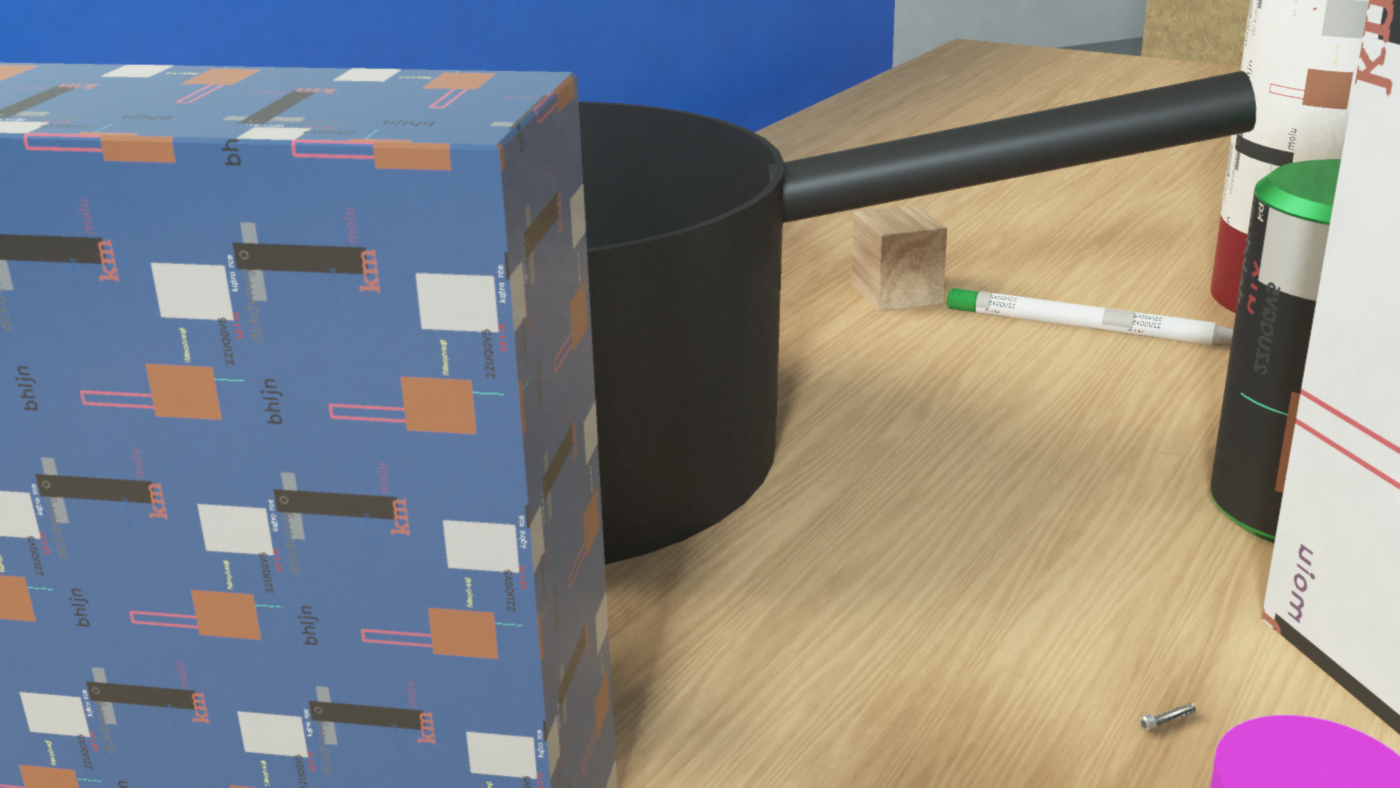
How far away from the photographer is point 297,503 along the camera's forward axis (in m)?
0.294

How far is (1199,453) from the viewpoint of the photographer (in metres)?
0.564

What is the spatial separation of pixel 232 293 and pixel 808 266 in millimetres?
510

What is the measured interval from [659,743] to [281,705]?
0.128 m

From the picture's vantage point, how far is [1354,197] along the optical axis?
393 mm

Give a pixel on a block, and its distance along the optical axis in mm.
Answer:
(898, 257), 693 mm

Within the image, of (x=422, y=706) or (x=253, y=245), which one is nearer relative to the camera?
(x=253, y=245)

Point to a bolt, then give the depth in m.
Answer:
(1165, 717), 0.413 m

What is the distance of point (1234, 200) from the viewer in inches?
26.76

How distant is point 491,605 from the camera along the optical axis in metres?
0.297

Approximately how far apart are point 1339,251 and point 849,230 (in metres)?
0.424

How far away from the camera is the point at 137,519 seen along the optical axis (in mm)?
302

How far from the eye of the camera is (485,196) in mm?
259

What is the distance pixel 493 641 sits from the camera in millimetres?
301

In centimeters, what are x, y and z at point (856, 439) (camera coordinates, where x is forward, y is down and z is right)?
(58.0, 1.8, 6.3)

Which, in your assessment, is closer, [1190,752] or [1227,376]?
[1190,752]

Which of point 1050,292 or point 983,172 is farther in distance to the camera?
point 1050,292

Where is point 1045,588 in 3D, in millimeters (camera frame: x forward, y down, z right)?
(480, 64, 115)

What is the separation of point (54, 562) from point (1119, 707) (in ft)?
0.949
